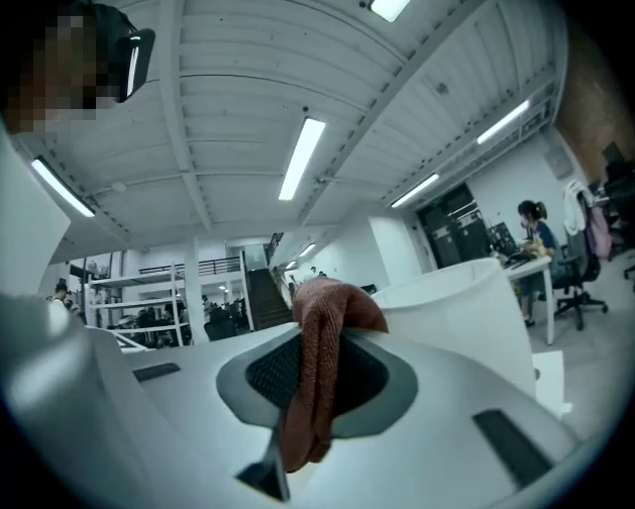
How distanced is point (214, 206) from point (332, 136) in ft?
7.385

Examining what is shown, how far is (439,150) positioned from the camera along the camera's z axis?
6.714 feet

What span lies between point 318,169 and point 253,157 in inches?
38.98

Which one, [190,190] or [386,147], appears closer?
[190,190]

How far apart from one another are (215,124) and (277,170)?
1039 millimetres

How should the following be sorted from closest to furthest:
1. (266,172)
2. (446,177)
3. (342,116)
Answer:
(342,116)
(266,172)
(446,177)

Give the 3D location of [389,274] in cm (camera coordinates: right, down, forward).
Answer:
(151.1, 42.2, 301.4)

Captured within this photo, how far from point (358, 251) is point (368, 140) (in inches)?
96.36

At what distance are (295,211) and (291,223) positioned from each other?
350 millimetres

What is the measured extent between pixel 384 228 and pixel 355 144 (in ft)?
7.215

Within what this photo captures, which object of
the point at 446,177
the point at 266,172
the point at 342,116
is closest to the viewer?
the point at 342,116

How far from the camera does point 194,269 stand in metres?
2.383

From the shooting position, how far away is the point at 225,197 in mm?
2233

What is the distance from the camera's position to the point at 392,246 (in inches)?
130.14

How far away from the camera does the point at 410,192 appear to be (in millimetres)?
2620

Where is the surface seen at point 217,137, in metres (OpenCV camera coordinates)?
(-1.119, -1.289, 1.251)

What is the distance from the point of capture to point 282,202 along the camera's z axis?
2.833 meters

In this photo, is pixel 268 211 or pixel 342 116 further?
pixel 268 211

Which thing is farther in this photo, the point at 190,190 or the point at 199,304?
the point at 199,304

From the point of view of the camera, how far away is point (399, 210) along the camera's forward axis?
3926 mm

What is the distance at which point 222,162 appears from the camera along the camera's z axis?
1.587m

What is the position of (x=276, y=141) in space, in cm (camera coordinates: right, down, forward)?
(-50.9, -136.8, 155.7)

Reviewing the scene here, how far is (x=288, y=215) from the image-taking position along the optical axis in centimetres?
337.1
